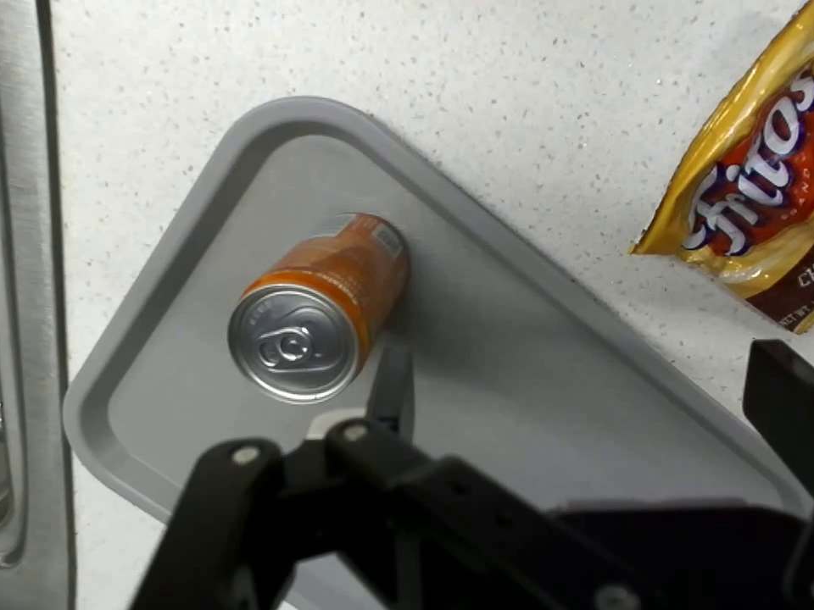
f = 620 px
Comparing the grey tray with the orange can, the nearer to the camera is the orange can.
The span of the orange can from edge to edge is 4.9 cm.
